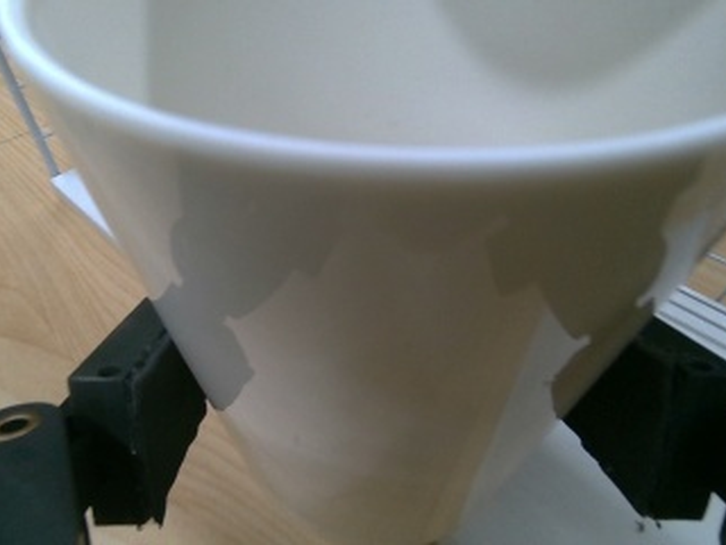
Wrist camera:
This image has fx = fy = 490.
In this picture, how far from the camera is the spot at pixel (116, 300)? -> 8.4 inches
The spot at pixel (693, 434) to the spot at pixel (116, 300), how far? -> 8.4 inches
Can you tell me which is farther away, the spot at pixel (286, 514) or the spot at pixel (479, 171)? -> The spot at pixel (286, 514)
What is the distance between the camera and the spot at pixel (693, 434)? -> 2.7 inches
how far between the spot at pixel (479, 171) and the spot at pixel (71, 255) -> 9.8 inches
